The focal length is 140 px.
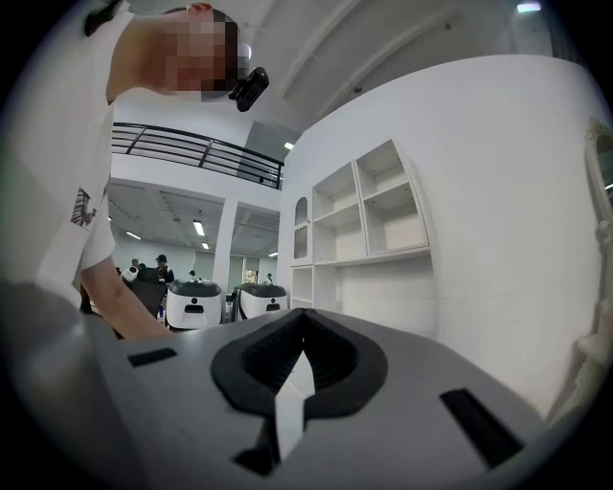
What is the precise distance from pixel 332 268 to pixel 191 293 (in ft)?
4.000

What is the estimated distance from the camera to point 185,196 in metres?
2.241

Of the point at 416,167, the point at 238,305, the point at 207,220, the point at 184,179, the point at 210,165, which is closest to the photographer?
the point at 416,167

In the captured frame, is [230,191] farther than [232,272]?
No

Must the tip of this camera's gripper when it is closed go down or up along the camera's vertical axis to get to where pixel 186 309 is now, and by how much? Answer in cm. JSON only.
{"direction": "down", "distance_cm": 53.8}

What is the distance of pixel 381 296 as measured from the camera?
2.702 ft

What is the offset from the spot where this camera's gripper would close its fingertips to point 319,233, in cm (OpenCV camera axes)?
(10.4, -10.2, 95.3)

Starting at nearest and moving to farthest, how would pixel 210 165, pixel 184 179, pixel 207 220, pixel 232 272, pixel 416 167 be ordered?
pixel 416 167 < pixel 184 179 < pixel 210 165 < pixel 207 220 < pixel 232 272

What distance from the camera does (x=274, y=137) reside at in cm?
360.3

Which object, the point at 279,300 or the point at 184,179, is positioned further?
the point at 184,179

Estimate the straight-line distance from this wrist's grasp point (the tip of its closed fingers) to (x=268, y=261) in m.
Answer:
6.673

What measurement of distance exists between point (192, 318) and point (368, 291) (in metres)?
1.445

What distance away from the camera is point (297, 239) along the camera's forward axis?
3.840ft

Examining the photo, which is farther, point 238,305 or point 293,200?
point 293,200

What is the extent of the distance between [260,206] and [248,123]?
2391mm

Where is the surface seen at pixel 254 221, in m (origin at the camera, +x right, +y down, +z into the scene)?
(-1.160, -0.426, 3.098)

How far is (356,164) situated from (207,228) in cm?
431.0

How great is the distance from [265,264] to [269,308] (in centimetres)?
521.4

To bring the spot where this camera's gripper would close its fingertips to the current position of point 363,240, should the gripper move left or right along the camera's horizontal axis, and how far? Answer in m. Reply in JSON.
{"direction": "right", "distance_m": 0.297}

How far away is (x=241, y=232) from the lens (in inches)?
149.72

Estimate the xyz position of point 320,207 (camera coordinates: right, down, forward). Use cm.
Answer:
(11.3, -26.8, 113.3)

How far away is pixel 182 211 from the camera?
2713 millimetres

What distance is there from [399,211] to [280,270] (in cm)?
178.6

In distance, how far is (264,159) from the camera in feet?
8.921

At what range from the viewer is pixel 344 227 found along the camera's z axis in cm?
111.6

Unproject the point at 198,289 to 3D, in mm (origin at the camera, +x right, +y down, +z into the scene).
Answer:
(-956, 436, 1073)

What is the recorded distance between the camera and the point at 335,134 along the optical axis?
1449 mm
